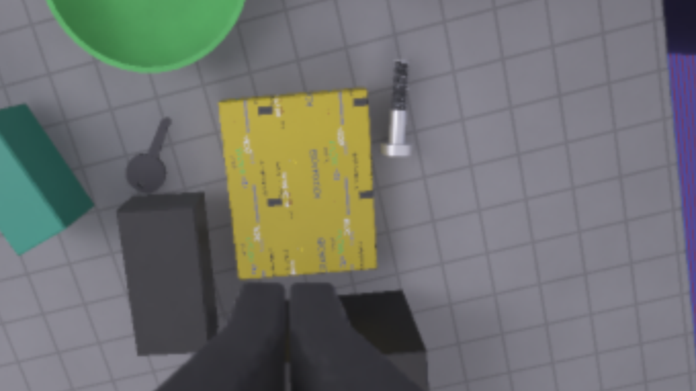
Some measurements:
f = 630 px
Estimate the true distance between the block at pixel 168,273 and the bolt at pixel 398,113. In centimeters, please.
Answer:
16.5
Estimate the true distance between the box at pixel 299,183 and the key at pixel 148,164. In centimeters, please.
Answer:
9.7
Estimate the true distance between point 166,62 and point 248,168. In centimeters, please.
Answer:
7.6
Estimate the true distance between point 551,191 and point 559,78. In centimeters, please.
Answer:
7.0
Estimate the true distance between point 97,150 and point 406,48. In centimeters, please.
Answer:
20.0
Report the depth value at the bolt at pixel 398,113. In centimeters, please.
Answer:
37.6
